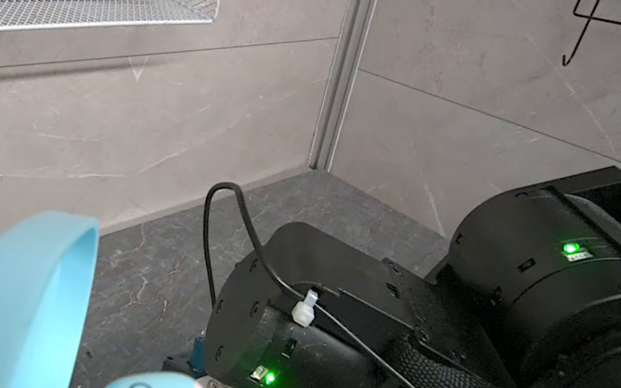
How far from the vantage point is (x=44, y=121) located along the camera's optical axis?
1.703 feet

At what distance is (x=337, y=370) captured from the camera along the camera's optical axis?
7.19 inches

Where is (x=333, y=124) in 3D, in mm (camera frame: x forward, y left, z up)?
(997, -31, 128)

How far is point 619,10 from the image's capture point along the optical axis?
2.406 ft

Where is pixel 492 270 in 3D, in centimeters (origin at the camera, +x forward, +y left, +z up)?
(21.3, -6.4, -2.7)

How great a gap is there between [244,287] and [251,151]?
2.233 ft

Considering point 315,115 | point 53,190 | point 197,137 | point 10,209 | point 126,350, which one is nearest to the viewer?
point 126,350

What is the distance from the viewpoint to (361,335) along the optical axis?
0.183m

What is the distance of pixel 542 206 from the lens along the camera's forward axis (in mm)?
218

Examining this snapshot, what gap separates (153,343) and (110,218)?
9.56 inches

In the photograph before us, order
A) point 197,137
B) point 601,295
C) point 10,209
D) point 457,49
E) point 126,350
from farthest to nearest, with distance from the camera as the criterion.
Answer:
point 457,49 → point 197,137 → point 10,209 → point 126,350 → point 601,295

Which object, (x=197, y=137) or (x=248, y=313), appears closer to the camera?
(x=248, y=313)

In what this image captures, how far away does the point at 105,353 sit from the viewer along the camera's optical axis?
0.460 m

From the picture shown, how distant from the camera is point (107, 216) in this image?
660mm

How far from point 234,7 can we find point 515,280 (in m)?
0.595

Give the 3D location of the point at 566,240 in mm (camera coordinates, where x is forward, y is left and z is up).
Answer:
(201, -83, -15)

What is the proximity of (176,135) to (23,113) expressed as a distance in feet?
0.804

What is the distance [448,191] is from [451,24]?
0.837 ft

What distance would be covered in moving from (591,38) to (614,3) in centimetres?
4.3

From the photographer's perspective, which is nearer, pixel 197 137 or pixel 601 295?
pixel 601 295

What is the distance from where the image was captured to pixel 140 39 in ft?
1.919

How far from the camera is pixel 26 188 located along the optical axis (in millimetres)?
534

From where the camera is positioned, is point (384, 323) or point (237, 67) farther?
point (237, 67)
